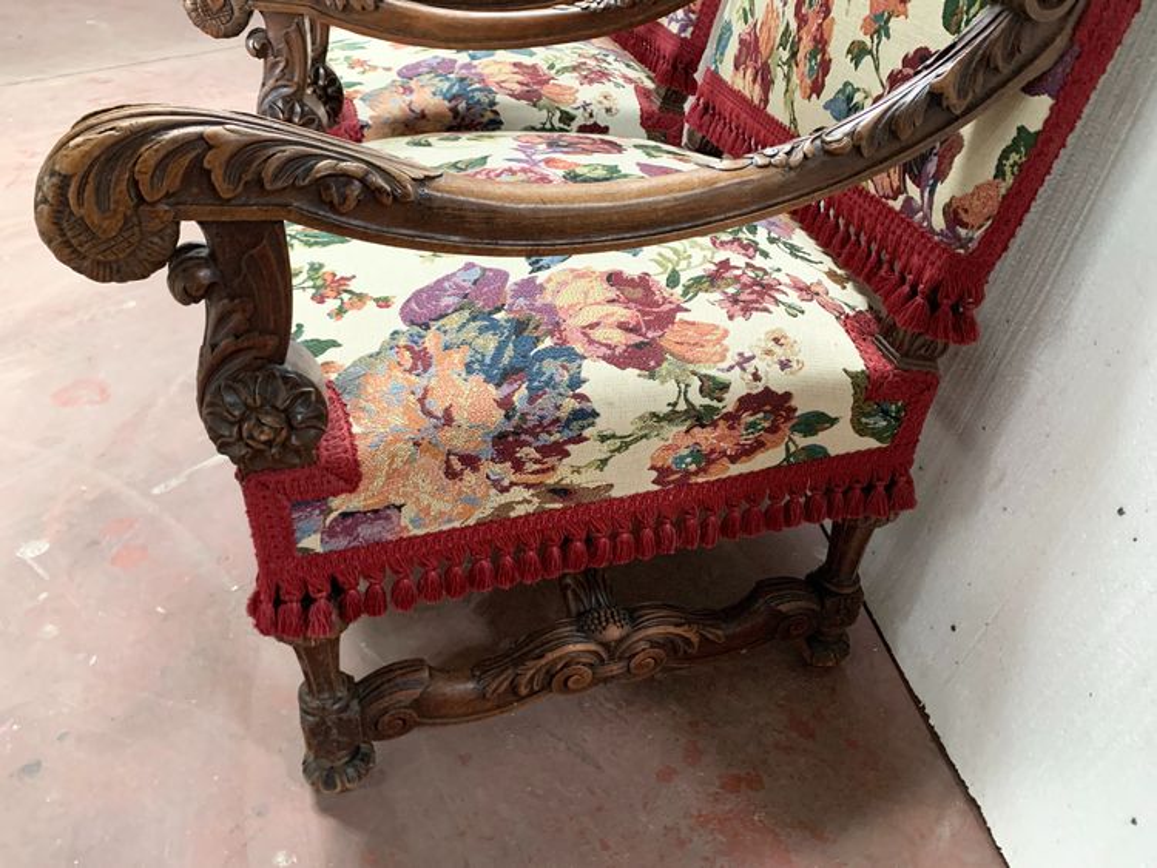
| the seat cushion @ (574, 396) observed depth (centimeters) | 97.9 |
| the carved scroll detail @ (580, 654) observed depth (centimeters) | 116.6 |
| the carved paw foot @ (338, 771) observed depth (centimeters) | 118.1 |
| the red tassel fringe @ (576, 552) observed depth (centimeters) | 104.8 |
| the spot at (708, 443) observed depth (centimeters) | 102.9 |
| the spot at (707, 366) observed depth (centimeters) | 100.9 |
